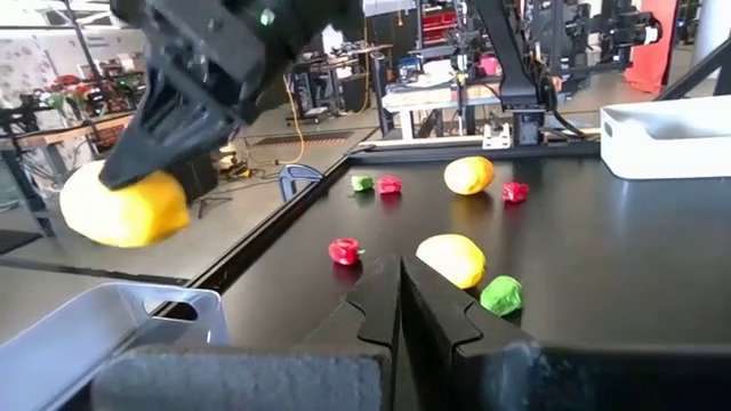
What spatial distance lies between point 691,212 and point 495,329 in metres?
0.509

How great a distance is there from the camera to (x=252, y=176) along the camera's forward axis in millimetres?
3938

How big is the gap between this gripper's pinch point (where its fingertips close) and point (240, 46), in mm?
134

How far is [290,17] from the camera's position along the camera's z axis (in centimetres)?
23.6

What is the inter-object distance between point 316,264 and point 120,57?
4371 mm

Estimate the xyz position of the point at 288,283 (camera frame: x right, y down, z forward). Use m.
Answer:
(-0.090, 0.085, 0.421)

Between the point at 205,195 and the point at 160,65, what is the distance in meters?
3.785

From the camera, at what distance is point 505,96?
644 mm

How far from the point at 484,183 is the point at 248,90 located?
439 mm

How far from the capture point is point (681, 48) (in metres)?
4.088

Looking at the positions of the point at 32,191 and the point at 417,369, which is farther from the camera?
the point at 32,191

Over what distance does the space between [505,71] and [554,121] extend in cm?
17.9

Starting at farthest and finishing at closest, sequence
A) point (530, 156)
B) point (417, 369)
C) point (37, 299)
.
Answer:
point (37, 299) → point (530, 156) → point (417, 369)

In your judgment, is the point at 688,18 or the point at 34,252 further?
the point at 688,18

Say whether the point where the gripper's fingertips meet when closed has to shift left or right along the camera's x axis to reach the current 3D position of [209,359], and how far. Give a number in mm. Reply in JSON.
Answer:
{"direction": "left", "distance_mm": 25}

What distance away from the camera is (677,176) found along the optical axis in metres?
0.511

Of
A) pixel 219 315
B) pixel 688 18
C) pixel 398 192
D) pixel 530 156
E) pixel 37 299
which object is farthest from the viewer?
pixel 688 18

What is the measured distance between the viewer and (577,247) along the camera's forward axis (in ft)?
1.315

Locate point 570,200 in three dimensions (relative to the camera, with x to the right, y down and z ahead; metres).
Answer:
(0.277, -0.012, 0.503)

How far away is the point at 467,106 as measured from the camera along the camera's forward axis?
6.051ft

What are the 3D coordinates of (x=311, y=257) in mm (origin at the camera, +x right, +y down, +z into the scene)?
(-72, 61, 468)

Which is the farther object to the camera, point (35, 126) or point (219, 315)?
point (35, 126)

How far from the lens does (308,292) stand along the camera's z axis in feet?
1.306

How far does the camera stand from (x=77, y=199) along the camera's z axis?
214 mm

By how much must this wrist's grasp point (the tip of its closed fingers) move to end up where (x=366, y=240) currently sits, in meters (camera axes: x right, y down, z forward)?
(-0.013, 0.022, 0.378)

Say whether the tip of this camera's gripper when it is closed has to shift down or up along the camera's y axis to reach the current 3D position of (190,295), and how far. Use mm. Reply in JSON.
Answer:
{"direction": "down", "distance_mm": 48}

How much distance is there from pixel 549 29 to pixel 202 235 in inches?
105.09
